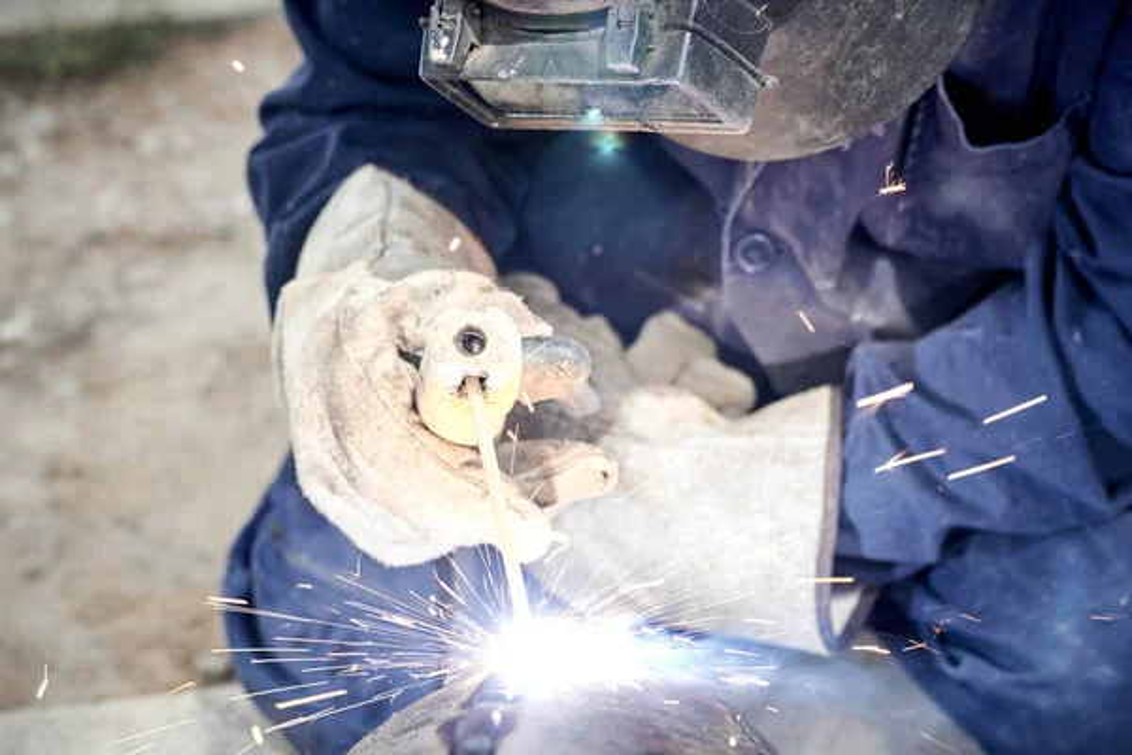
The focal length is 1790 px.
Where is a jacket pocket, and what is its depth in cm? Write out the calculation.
Position in the image: (972, 189)
Opposite edges: (863, 219), (1068, 163)
Size in pixels = √((1068 − 863)² + (219 − 163)²) = 213 px
True size ≈ 12.2 cm
Depth = focal length × true size / size in pixels = 1790 × 12.2 / 213 = 102.5 cm
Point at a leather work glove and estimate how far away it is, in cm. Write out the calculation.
Position in the image: (380, 363)
Opposite edges: (338, 189), (523, 559)
Size in pixels = √((523 − 338)² + (559 − 189)²) = 414 px
True size ≈ 22.2 cm
Depth = focal length × true size / size in pixels = 1790 × 22.2 / 414 = 96.0 cm
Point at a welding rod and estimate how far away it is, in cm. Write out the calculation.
Position in the image: (499, 501)
Opposite edges: (470, 376), (523, 620)
Size in pixels = √((523 − 470)² + (620 − 376)²) = 250 px
True size ≈ 11.9 cm
Depth = focal length × true size / size in pixels = 1790 × 11.9 / 250 = 85.2 cm
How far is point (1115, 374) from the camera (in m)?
0.962
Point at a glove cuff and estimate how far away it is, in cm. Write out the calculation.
Position in the image: (389, 231)
Opposite edges: (316, 223), (482, 244)
Size in pixels = √((482 − 316)² + (244 − 223)²) = 167 px
True size ≈ 10.2 cm
Depth = focal length × true size / size in pixels = 1790 × 10.2 / 167 = 109.3 cm
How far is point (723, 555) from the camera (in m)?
1.030
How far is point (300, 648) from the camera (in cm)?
111.2
